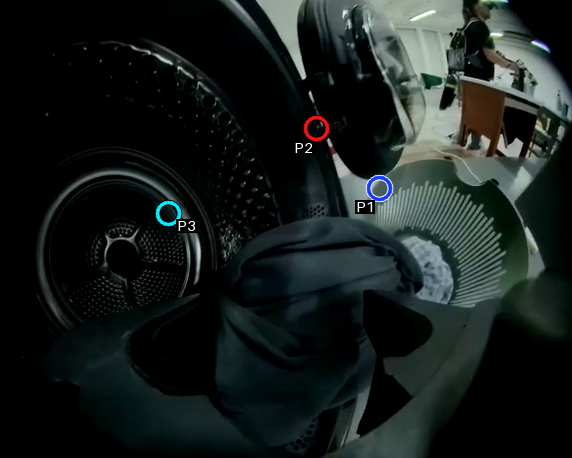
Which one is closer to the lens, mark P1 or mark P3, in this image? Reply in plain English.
Going with mark P1.
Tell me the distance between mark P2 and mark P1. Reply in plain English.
Roughly 0.177 metres in a straight line.
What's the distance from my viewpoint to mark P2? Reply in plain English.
It's 0.153 metres away.
